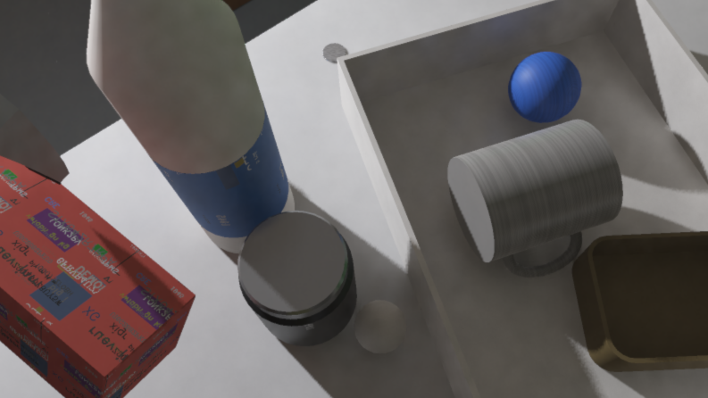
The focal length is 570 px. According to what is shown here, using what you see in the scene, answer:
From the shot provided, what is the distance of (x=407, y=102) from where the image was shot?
57.9 centimetres

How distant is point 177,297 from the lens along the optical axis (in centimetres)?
33.1

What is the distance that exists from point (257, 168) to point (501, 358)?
0.252m

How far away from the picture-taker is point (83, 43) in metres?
1.815

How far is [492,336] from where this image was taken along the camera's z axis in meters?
0.473

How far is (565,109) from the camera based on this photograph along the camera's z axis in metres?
0.520

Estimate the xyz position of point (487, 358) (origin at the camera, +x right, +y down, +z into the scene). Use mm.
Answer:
(110, 132, 466)

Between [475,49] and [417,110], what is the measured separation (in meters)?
0.083

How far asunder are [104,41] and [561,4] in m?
0.428

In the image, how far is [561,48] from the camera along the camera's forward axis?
0.601m

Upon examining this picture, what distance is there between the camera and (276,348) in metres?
0.480

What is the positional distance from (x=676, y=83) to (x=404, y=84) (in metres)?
0.255

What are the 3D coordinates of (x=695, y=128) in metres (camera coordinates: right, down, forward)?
(0.315, -0.065, 0.519)

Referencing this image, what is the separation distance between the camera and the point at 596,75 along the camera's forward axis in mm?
584

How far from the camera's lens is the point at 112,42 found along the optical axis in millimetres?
290

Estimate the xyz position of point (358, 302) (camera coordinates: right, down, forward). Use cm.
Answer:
(0.4, 9.1, 49.4)

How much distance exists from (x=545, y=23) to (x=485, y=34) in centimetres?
6.8
